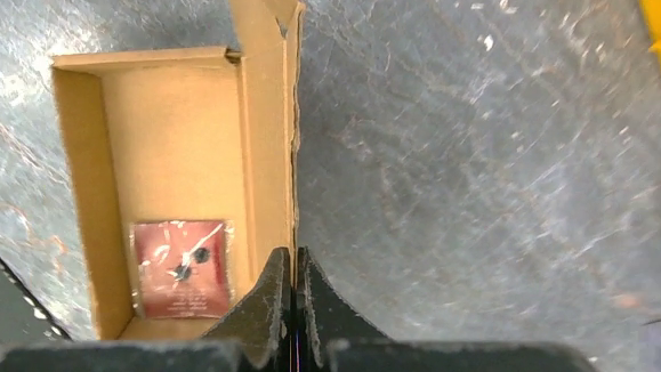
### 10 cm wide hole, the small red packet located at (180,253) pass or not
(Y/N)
Y

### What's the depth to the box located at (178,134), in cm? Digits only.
28.0

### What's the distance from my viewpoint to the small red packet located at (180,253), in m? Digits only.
0.302

